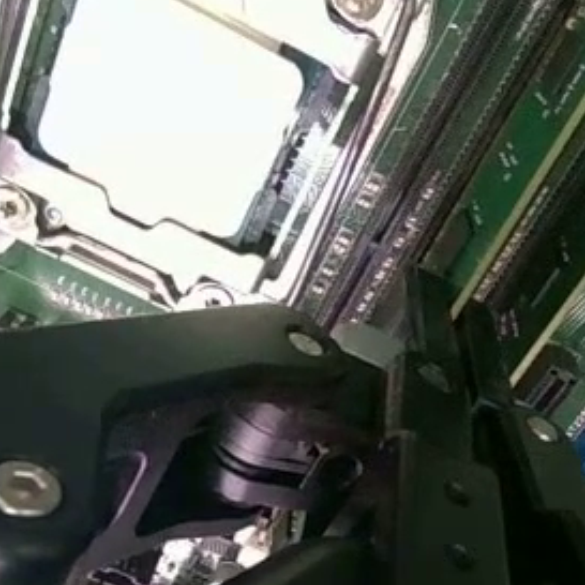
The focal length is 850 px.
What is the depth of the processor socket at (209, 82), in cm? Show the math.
Actual span ≈ 7.0 cm
Edge pixels: (18, 26), (380, 132)
Apparent span = sqrt((380 - 18)^2 + (132 - 26)^2) = 377 px
Depth = focal length * actual span / apparent span = 850 * 7.0 / 377 = 15.8 cm
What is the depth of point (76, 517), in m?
0.07
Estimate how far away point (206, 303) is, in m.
0.18
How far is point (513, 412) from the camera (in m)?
0.13
